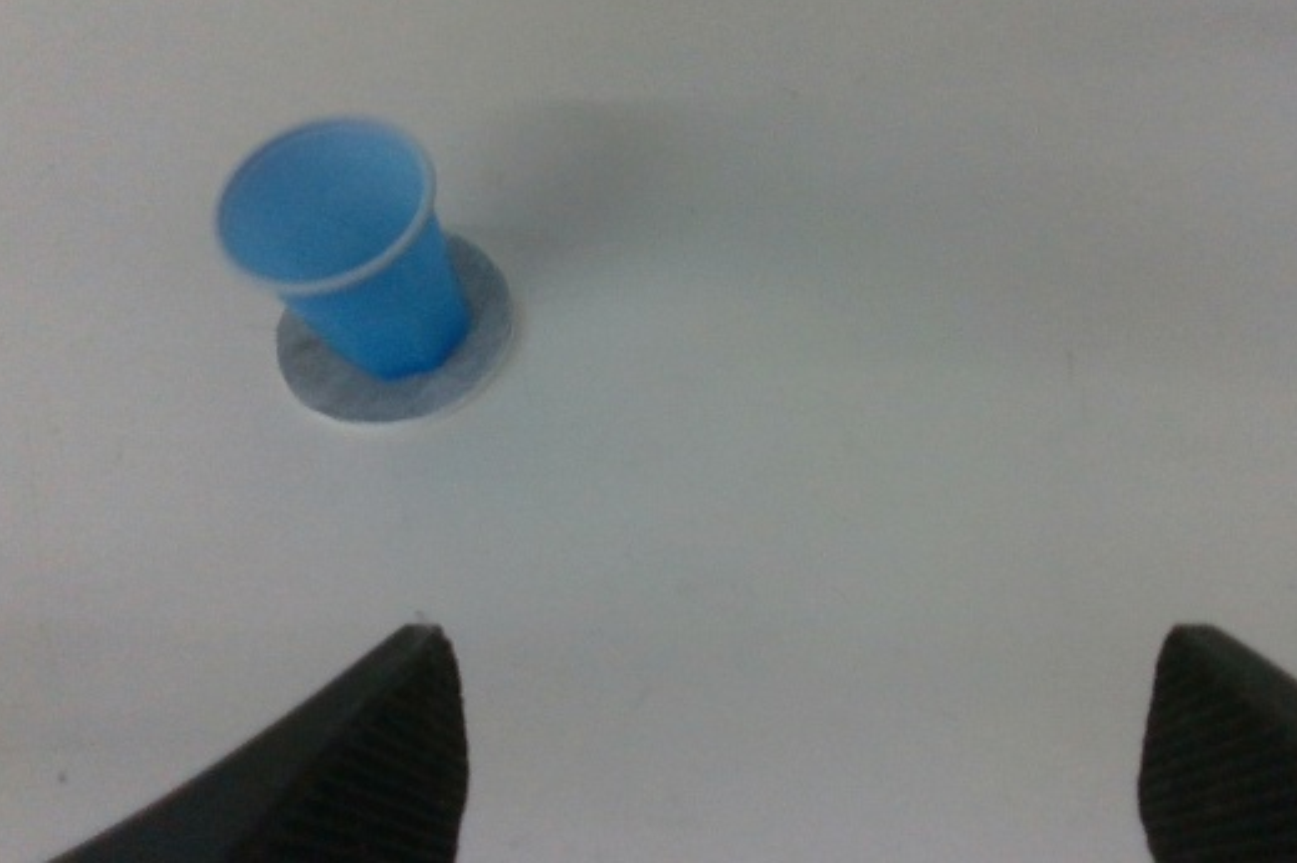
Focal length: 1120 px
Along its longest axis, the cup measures 0.091 m.
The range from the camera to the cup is 0.390 m.
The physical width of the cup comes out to 0.063 m.
